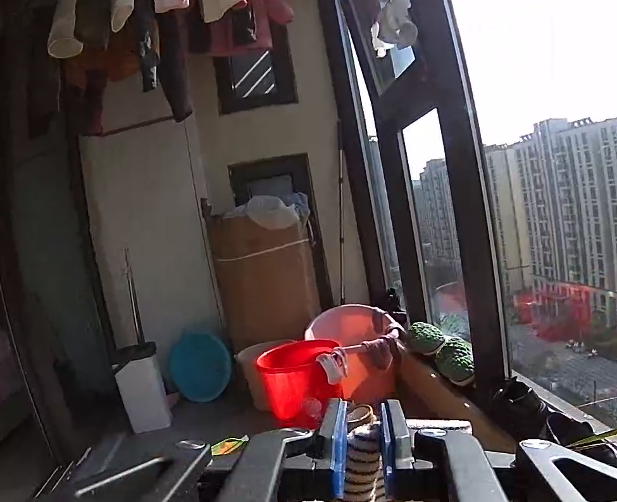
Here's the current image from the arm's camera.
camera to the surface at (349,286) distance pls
about 2632 mm
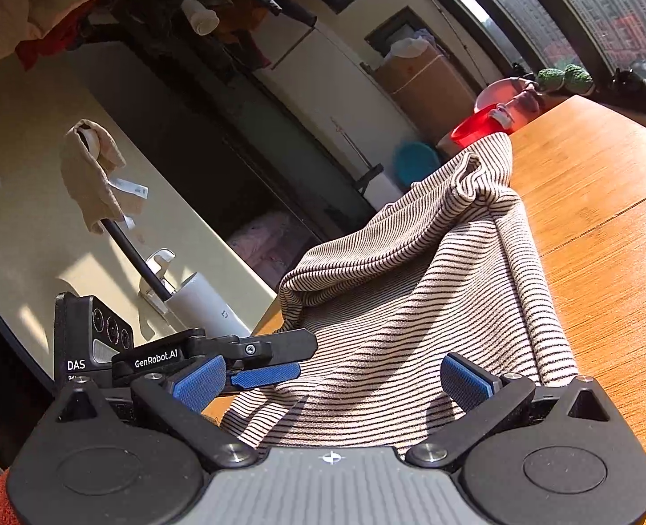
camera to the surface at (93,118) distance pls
about 951 mm
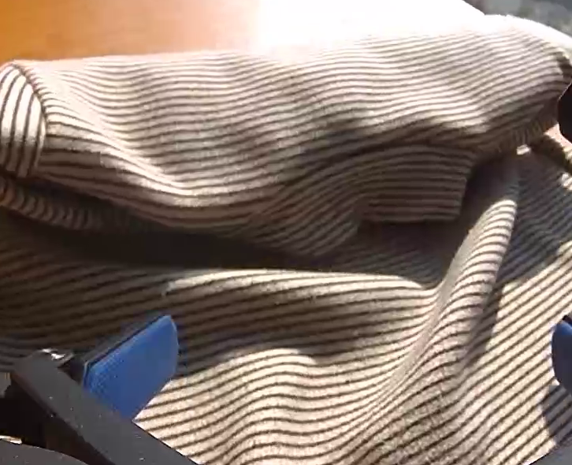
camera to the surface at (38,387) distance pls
about 89 mm
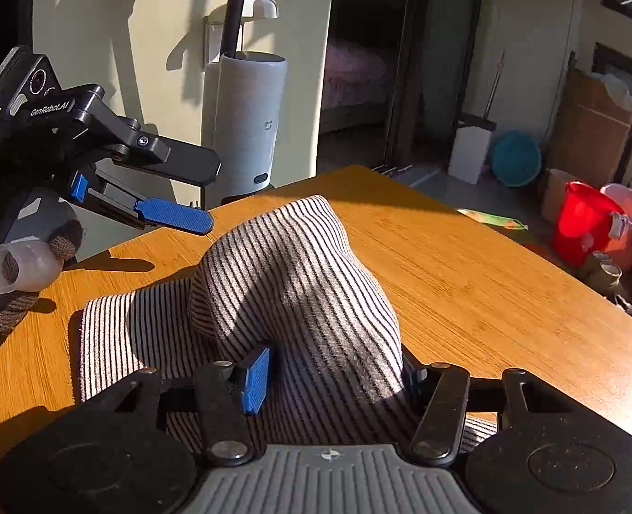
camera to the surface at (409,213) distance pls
about 396 mm
